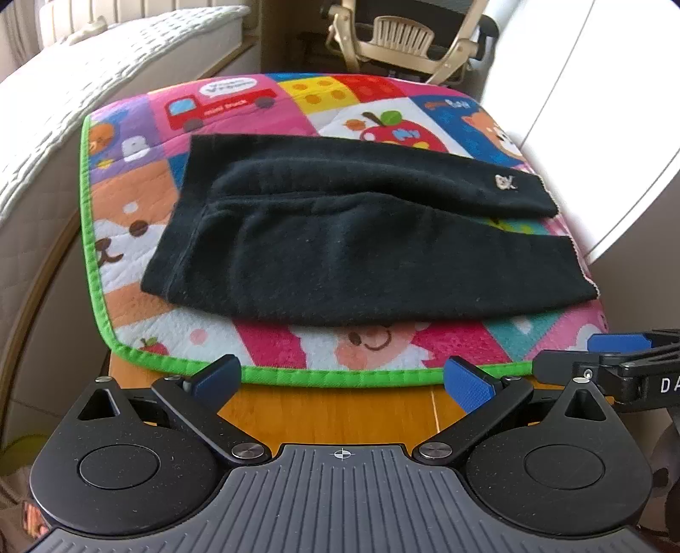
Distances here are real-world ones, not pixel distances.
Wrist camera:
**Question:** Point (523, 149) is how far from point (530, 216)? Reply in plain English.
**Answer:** The segment joining point (530, 216) and point (523, 149) has a length of 40.4 cm.

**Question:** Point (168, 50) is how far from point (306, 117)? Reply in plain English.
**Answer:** The segment joining point (306, 117) and point (168, 50) has a length of 58.8 cm.

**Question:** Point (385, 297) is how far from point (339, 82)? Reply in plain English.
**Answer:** The segment joining point (339, 82) and point (385, 297) has a length of 36.6 cm.

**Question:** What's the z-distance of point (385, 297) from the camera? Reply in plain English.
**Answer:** Looking through the camera, point (385, 297) is about 26.2 cm away.

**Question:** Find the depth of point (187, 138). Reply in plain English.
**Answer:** The estimated depth of point (187, 138) from the camera is 32.9 cm.

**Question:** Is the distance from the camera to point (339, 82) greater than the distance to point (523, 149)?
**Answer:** No

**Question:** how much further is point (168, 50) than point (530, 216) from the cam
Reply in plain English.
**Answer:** The depth of point (168, 50) exceeds that of point (530, 216) by 23.3 cm.

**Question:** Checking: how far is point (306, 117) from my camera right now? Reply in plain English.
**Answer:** The image puts point (306, 117) at a depth of 38.3 cm.

